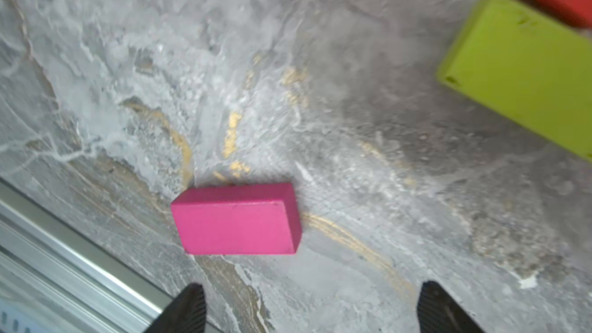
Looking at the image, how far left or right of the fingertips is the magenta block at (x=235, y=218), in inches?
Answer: 1.5in left.
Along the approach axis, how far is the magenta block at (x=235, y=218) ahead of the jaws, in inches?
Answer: 1.7in.
